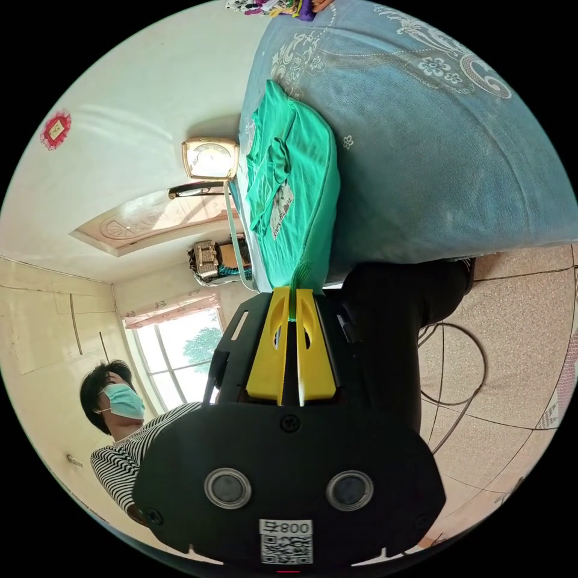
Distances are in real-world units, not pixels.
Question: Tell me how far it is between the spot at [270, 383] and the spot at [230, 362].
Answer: The distance separating the spot at [270, 383] and the spot at [230, 362] is roughly 0.020 m.

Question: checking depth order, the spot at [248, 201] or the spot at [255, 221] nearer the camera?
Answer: Looking at the spot at [248, 201] and the spot at [255, 221], what sits nearer the lens is the spot at [255, 221].

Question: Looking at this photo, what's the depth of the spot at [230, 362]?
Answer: Seen from the camera, the spot at [230, 362] lies at a depth of 0.069 m.

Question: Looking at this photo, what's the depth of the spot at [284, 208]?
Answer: The depth at the spot at [284, 208] is 0.435 m.

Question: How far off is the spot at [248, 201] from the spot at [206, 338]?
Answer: The distance from the spot at [206, 338] to the spot at [248, 201] is 2.989 m.

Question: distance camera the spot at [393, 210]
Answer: As far as I can tell, the spot at [393, 210] is 0.154 m from the camera.

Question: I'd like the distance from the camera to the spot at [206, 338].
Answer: The photo places the spot at [206, 338] at a depth of 3.043 m.

